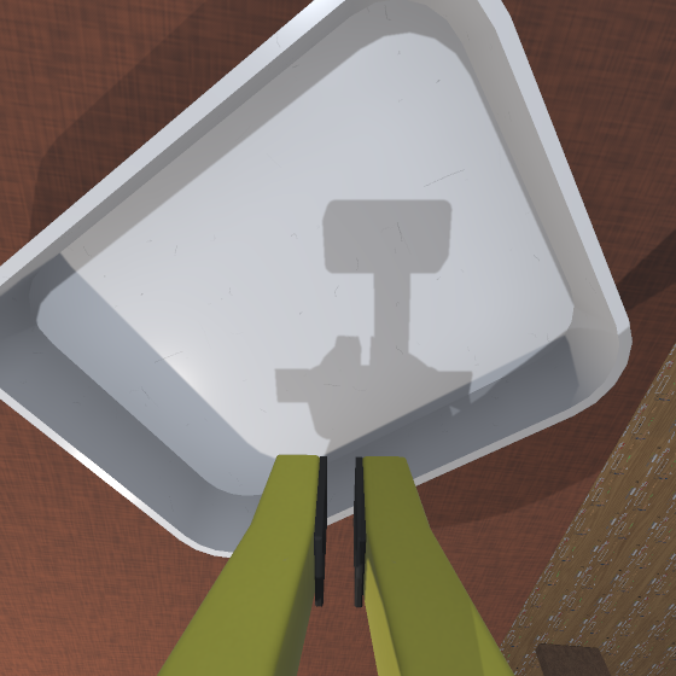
the spot at pixel (40, 558) vs the spot at pixel (630, 4) closest = spot at pixel (630, 4)
measured depth of the spot at pixel (184, 293) (mm) = 198
the tray at (320, 273) z-depth (mm) = 193
viewer distance to the spot at pixel (83, 134) (mm) = 170
the spot at pixel (191, 249)-the spot at pixel (137, 637) closer to camera = spot at pixel (191, 249)
the spot at pixel (89, 117) distance from the spot at pixel (191, 249) (mm) = 60
range to the spot at pixel (89, 117) (mm) = 167
